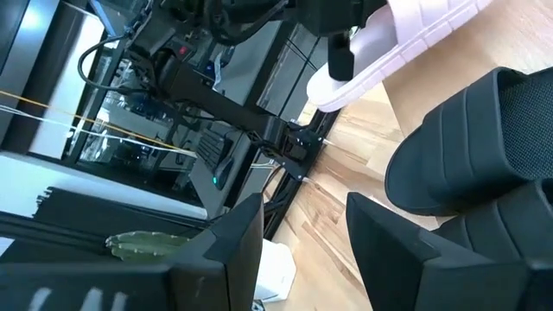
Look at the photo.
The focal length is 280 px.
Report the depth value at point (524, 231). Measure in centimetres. 15.0 cm
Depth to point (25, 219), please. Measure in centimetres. 53.3 cm
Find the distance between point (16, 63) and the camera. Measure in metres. 2.768 m
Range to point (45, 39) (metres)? 2.850 m
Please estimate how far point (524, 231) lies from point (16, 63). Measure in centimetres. 393.8 cm
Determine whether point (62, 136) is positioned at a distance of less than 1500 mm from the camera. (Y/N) N
